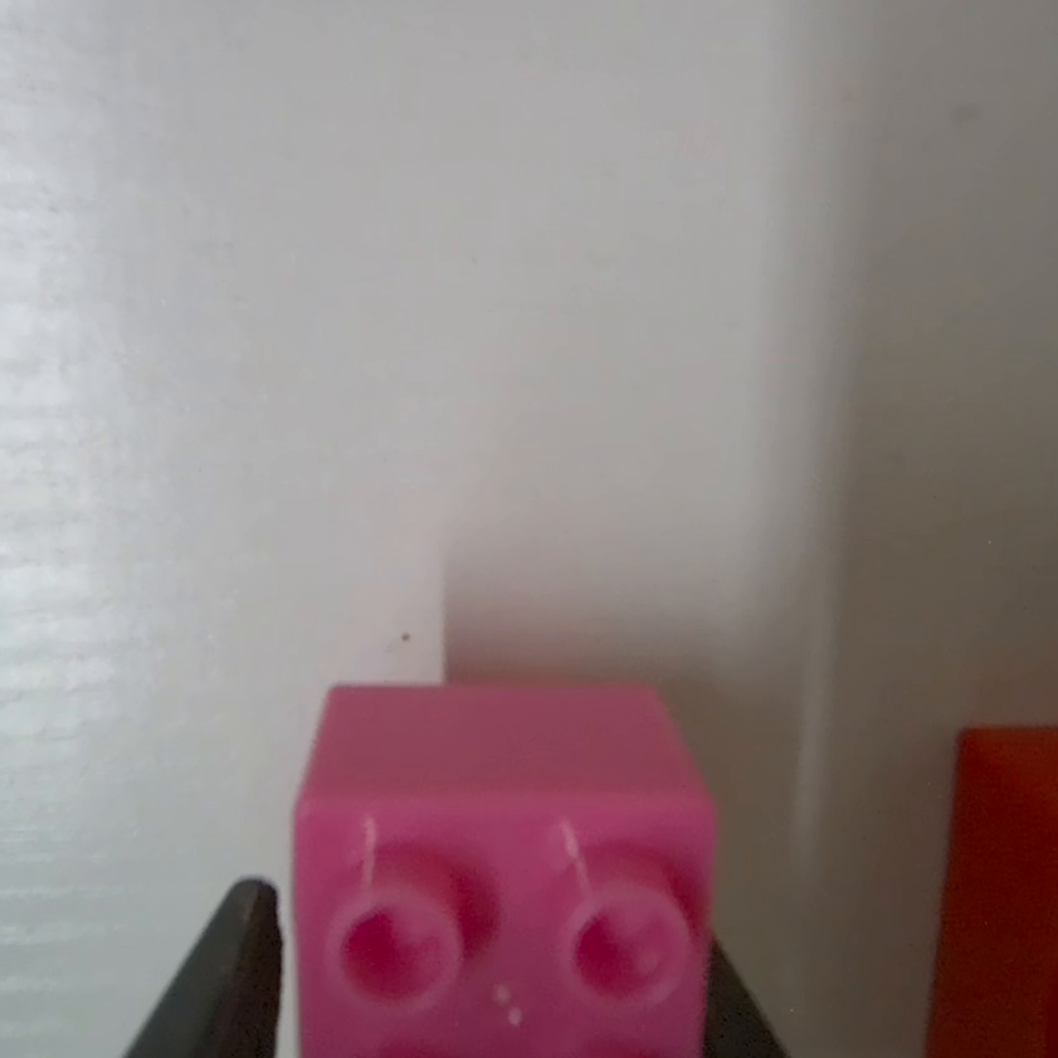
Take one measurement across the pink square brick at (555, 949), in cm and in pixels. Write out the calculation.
True span ≈ 3.2 cm
Edge pixels: (296, 949), (708, 949)
Span in pixels = 708 − 296 = 412 px
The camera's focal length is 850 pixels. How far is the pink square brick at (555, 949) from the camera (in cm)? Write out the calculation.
Depth = focal length × true span / span in pixels = 850 × 3.2 / 412 = 6.6 cm
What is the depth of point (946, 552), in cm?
9.8
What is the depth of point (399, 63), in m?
0.09
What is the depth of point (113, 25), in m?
0.08
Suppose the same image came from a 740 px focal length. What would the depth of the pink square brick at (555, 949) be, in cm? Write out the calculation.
Depth = focal length × true span / span in pixels = 740 × 3.2 / 412 = 5.7 cm
